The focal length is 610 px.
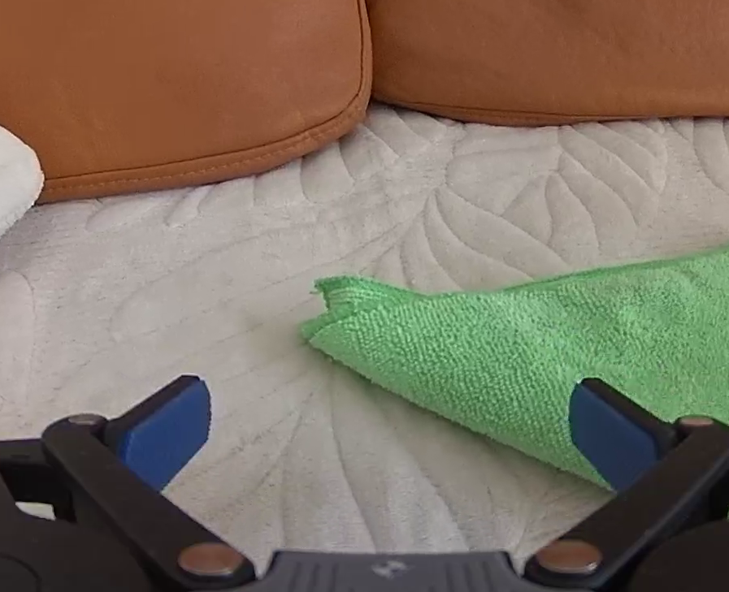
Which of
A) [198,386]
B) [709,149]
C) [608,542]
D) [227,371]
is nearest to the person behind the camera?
[608,542]

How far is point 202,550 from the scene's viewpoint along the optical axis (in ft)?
0.216

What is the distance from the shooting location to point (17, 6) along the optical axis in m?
0.271

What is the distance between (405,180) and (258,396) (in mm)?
147

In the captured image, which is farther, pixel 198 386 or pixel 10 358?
pixel 10 358

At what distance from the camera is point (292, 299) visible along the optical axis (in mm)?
242

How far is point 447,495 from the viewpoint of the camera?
178mm

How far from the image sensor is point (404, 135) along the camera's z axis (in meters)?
0.340

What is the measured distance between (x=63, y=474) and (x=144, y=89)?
251 mm

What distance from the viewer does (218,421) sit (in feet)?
0.648

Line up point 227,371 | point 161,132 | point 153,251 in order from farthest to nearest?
point 161,132 → point 153,251 → point 227,371

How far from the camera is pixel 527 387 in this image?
183 mm

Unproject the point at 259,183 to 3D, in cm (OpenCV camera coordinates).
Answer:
(-5.5, -5.7, 30.8)

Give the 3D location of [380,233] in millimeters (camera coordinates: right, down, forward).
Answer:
(7, -28, 274)

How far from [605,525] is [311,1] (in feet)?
1.018

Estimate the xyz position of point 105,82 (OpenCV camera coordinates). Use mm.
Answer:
(-136, -107, 281)

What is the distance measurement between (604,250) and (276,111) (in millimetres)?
177

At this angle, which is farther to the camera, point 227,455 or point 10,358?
point 10,358

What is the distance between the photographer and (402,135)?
340 mm

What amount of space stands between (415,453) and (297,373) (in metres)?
0.052

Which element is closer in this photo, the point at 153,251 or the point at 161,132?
the point at 153,251

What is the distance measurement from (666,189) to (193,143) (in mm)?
250

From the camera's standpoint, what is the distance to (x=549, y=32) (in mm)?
335
